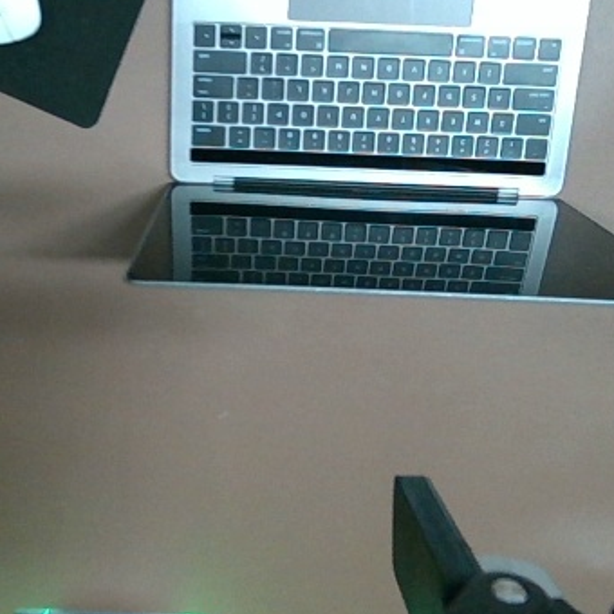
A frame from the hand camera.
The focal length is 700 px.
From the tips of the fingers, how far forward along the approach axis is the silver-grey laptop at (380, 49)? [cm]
36.8 centimeters or so.
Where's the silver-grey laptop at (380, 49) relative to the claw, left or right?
Confirmed: right.
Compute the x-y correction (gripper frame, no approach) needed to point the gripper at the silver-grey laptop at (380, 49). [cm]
It's 11.7 centimeters to the right and 16.4 centimeters up.
